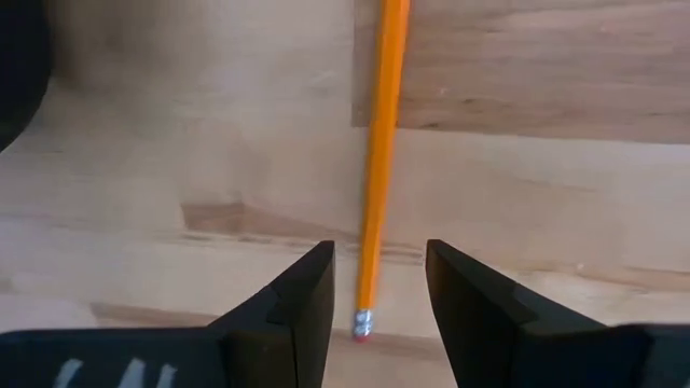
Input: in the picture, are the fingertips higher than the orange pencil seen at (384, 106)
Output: No.
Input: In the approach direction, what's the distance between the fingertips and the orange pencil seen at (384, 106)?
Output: Around 0.4 inches to go.
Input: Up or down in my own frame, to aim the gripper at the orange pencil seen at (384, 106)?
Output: Go up.
